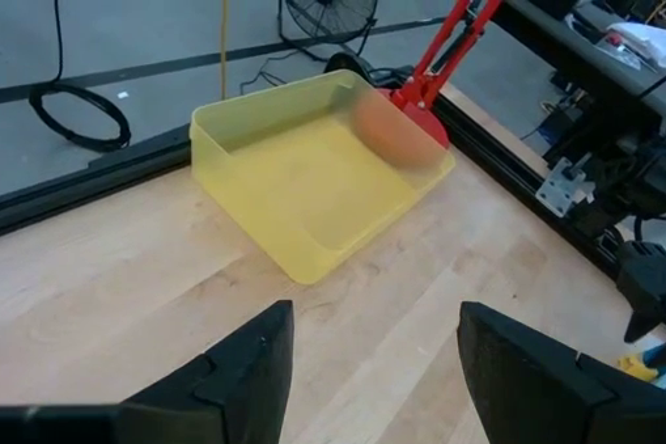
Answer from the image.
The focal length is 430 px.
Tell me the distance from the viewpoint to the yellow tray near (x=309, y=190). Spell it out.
Forty-seven centimetres.
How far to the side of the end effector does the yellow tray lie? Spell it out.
Left four centimetres.
